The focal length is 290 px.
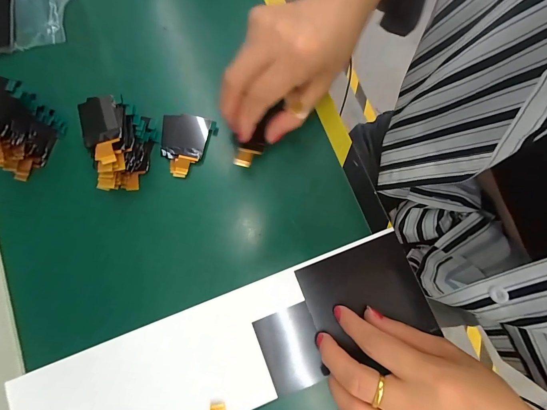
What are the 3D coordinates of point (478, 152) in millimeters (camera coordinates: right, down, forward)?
(161, -42, 228)

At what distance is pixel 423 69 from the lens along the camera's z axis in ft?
0.895

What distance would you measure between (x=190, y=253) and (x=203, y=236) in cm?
1.7

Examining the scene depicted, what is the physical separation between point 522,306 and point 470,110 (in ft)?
0.496

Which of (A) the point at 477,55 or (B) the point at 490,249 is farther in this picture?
(B) the point at 490,249

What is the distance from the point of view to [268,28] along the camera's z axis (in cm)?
19.2

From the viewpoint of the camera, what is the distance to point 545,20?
0.515 ft

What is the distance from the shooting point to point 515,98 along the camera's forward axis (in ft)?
0.630

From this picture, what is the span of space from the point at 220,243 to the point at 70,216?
12.9 cm

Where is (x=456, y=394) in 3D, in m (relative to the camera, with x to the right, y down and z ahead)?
(0.105, 0.109, 0.167)

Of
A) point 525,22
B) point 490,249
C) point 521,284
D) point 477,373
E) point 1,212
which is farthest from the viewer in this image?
point 490,249

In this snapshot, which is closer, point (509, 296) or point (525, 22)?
point (525, 22)

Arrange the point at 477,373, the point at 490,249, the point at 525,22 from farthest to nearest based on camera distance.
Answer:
the point at 490,249 → the point at 477,373 → the point at 525,22

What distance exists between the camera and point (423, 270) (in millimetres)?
328

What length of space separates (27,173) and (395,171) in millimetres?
336

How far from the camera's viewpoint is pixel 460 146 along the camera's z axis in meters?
0.241

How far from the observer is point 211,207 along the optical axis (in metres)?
0.247

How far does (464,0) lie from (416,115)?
0.085 metres

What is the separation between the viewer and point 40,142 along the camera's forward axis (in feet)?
0.789

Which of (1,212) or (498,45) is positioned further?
(1,212)

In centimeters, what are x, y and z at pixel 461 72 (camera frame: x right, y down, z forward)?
(13.4, -9.4, 20.6)

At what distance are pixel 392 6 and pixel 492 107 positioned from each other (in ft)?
0.440

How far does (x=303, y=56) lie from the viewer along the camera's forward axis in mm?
187
